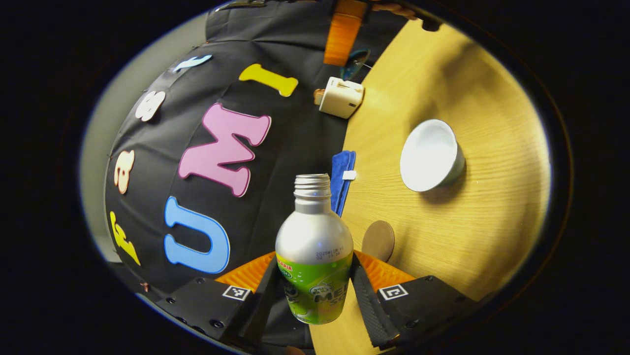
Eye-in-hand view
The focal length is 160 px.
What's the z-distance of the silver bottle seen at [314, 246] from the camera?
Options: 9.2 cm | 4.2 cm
9.2 cm

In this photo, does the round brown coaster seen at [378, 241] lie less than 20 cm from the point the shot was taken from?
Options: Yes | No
No

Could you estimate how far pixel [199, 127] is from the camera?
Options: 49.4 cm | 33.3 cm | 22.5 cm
49.4 cm

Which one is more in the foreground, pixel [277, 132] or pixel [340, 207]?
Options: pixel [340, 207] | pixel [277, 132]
pixel [340, 207]

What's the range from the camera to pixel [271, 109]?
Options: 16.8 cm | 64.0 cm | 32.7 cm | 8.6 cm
64.0 cm

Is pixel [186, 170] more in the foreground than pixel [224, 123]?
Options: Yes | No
Yes

